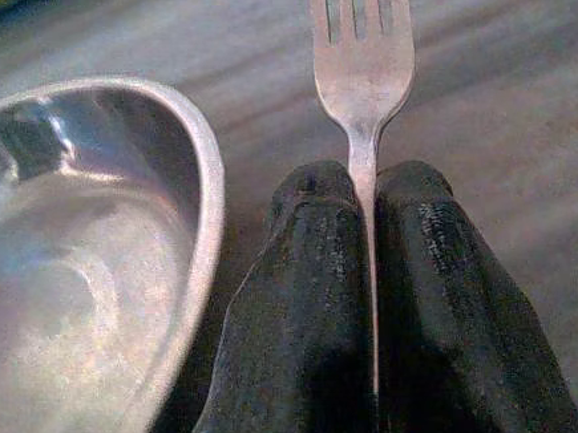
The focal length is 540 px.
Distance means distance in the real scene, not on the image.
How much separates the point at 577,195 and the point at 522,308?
5.3 cm

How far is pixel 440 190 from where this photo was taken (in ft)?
0.280

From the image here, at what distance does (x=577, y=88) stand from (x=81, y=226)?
5.38 inches

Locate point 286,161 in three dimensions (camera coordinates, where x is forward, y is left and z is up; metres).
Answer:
(0.145, 0.001, 0.015)

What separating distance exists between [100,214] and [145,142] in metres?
0.027

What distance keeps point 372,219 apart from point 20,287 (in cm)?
10.5

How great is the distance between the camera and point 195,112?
0.127 m

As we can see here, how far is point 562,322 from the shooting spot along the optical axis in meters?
0.093

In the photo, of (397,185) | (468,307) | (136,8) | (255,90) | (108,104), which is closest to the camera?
(468,307)

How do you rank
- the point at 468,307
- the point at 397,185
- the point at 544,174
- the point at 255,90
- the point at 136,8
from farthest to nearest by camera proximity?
1. the point at 136,8
2. the point at 255,90
3. the point at 544,174
4. the point at 397,185
5. the point at 468,307

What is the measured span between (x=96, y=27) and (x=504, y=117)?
0.725 ft

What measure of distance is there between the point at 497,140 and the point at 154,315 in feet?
0.295

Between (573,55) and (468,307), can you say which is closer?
(468,307)

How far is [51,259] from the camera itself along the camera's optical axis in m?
0.154

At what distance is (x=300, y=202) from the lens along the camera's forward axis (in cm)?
7.8

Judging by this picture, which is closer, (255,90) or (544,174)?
(544,174)

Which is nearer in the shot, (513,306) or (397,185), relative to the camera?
(513,306)

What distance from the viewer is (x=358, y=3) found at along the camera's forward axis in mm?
136

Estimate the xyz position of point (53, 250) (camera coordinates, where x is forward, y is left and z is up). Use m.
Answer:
(0.155, 0.066, -0.009)

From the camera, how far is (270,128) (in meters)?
0.159

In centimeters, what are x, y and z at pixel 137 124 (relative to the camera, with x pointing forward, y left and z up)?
(14.7, 4.1, 2.5)

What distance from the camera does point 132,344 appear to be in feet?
0.411

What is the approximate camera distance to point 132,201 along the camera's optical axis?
157mm
